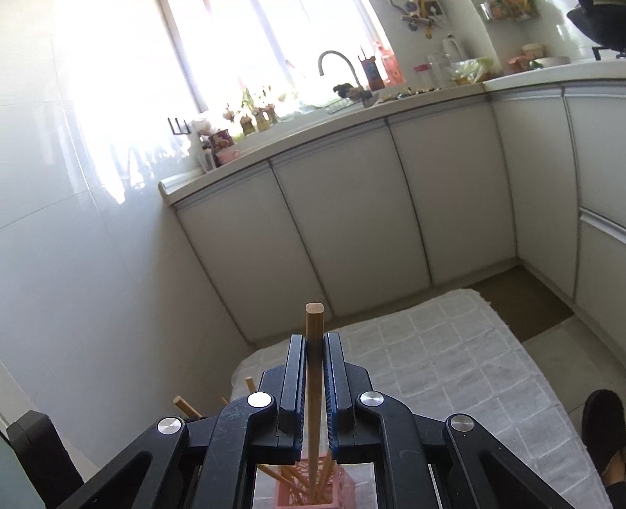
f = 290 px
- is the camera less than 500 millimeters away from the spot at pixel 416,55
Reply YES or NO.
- NO
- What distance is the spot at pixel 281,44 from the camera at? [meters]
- 1.204 meters
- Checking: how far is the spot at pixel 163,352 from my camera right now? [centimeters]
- 68.7 centimeters
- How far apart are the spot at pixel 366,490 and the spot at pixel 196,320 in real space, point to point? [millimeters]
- 745 millimeters
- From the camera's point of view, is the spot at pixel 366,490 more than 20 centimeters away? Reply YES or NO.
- YES
